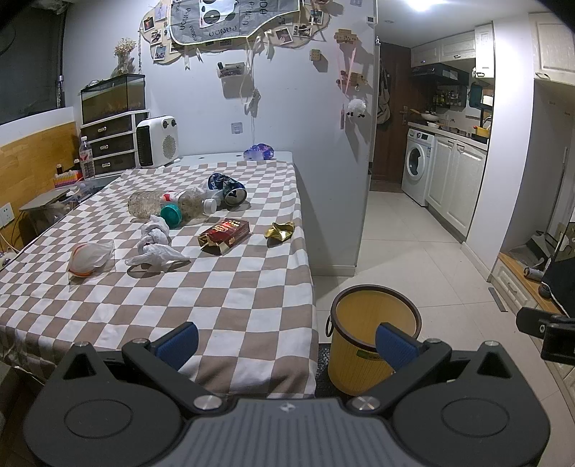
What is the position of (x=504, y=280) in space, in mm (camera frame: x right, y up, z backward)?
(1493, -122, -1394)

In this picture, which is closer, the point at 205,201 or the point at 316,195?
the point at 205,201

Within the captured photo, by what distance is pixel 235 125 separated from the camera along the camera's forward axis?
1.19 m

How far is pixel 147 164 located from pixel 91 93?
1.864 feet

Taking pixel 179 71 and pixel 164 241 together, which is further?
pixel 179 71

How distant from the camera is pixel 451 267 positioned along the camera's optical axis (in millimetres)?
1741

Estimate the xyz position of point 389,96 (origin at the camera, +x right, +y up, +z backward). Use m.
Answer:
(1.297, 2.104, -2.746)

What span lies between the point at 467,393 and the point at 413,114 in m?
3.69

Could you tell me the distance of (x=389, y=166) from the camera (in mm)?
3231

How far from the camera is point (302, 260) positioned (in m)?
0.42

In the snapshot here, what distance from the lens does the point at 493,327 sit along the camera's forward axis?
1226 millimetres

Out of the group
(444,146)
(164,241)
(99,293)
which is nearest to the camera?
(99,293)

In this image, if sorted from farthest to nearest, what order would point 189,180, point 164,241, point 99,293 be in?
point 189,180
point 164,241
point 99,293

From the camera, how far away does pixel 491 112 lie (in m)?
1.46

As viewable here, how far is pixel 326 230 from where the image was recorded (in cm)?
150.5

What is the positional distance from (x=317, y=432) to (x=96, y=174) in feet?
4.83

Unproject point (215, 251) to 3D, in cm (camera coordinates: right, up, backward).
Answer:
(-12.5, 1.9, -45.4)

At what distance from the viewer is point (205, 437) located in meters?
0.05

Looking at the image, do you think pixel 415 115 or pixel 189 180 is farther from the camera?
pixel 415 115

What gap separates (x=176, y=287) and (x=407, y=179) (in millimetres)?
3244

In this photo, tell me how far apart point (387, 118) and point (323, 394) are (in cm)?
332.4

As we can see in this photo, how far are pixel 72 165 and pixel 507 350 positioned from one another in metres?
2.73

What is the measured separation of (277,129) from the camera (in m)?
1.20
